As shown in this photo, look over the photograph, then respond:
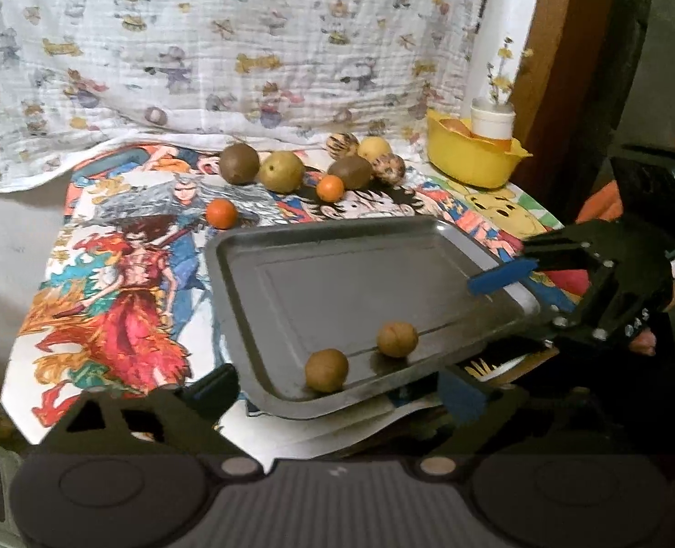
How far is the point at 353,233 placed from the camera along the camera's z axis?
1.213ft

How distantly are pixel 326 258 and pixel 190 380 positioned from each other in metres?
0.175

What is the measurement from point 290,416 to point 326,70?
50.9cm

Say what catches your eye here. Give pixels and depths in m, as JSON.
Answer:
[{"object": "grey metal tray", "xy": [335, 248], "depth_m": 0.348}, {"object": "yellow bowl", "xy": [470, 161], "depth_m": 0.540}, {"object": "yellow fruit", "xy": [373, 146], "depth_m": 0.523}, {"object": "green pear", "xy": [282, 171], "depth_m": 0.389}]

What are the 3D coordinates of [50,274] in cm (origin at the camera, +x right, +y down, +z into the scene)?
(-25.3, -0.2, 21.9)

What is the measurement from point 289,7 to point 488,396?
535mm

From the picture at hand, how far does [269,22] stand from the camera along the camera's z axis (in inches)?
15.25

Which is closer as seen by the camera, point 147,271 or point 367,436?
point 367,436

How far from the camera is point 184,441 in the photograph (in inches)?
2.55

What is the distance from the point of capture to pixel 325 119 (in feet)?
1.766

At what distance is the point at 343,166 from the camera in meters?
0.445

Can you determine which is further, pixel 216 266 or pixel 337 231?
pixel 337 231

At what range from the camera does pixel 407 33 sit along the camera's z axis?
18.64 inches

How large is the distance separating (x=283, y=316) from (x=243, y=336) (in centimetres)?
4.3

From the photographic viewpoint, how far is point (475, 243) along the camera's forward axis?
0.385 m

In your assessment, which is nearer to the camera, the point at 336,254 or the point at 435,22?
the point at 336,254

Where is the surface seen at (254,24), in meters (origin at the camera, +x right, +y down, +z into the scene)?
(-0.120, -0.363, 0.381)

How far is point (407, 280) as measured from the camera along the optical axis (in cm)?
32.8
